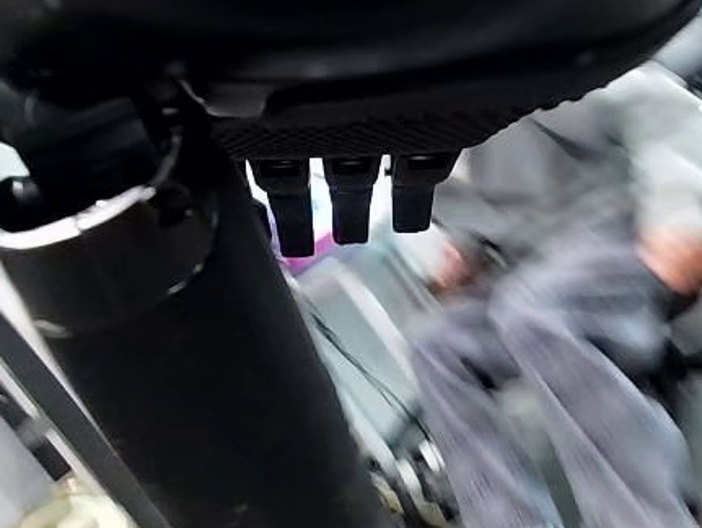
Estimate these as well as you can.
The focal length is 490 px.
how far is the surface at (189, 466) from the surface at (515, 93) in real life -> 2.8 inches.
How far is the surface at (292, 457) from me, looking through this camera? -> 3.2 inches.
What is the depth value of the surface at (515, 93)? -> 2.5 inches.
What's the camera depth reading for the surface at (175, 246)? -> 2.4 inches.
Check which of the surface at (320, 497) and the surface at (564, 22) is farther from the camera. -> The surface at (320, 497).
